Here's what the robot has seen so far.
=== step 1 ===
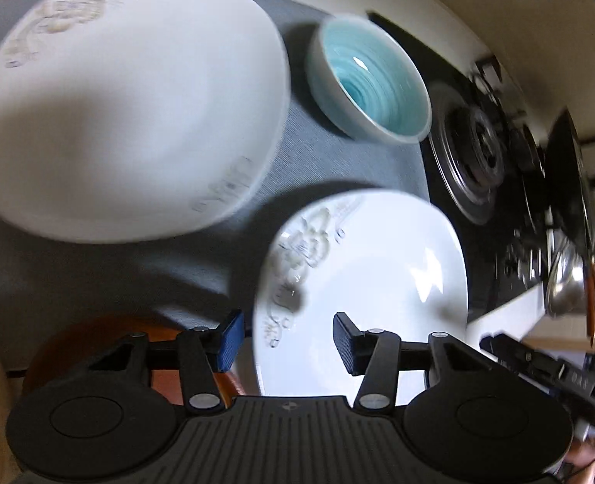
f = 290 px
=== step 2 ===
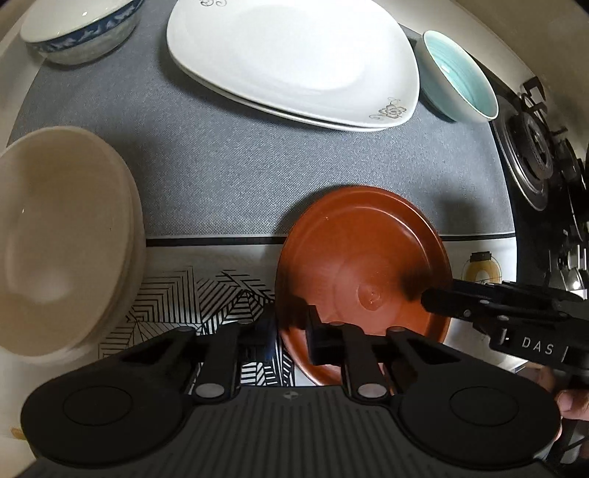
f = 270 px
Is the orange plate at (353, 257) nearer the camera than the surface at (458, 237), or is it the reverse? The orange plate at (353, 257).
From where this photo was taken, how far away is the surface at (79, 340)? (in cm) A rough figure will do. About 10 centimeters.
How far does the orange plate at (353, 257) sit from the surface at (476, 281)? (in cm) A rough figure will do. About 15 centimeters.
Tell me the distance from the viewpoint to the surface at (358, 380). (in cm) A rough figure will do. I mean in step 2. About 7 centimeters.
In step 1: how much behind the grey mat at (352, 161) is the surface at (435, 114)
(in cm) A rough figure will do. About 7 centimeters.
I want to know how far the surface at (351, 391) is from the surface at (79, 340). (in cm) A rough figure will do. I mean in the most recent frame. About 12 centimeters.
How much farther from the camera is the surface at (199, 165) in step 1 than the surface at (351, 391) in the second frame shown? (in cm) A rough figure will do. 8 centimeters.
